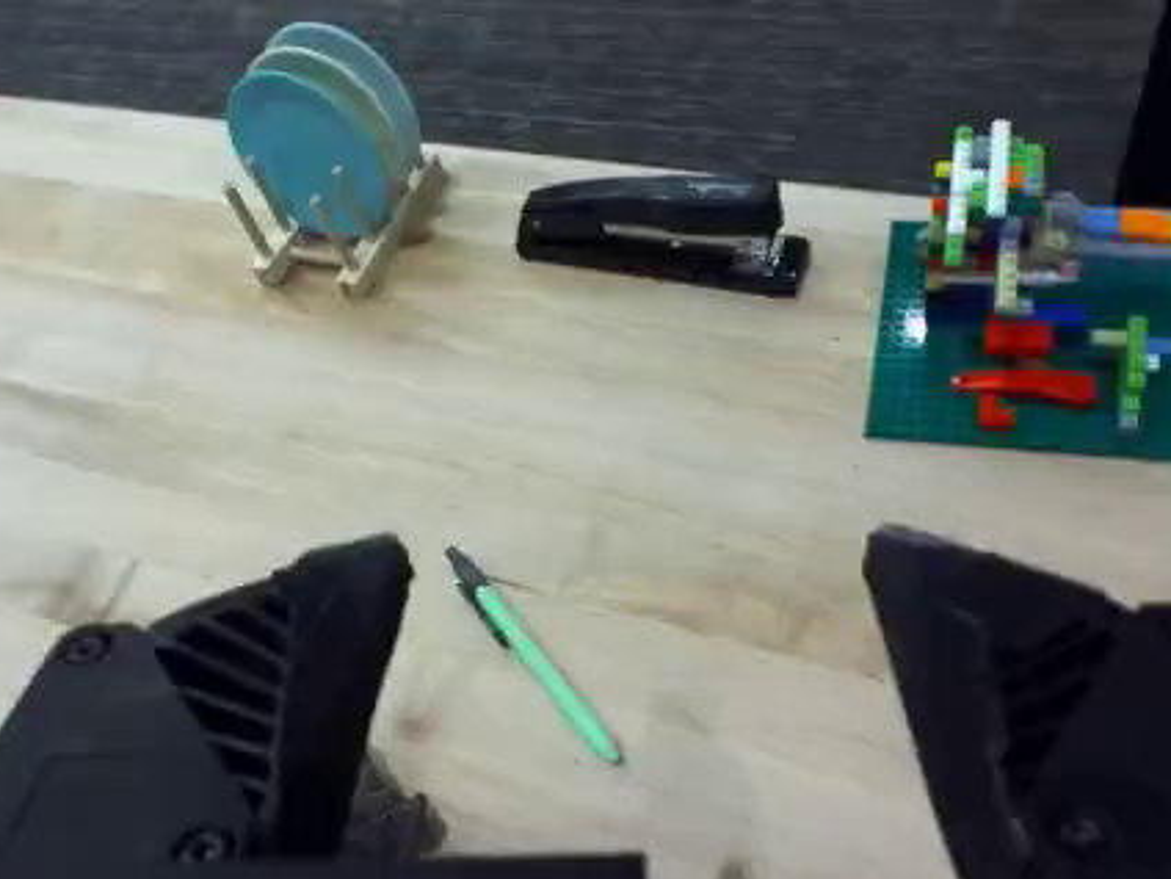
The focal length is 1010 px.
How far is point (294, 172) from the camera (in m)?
0.64
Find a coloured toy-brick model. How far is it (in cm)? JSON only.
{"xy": [990, 382], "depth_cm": 51.6}
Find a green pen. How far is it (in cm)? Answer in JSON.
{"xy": [492, 609], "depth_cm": 49.7}
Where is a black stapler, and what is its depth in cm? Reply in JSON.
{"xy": [683, 230], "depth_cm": 58.5}
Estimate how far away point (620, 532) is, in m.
0.52
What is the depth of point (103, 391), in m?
0.65
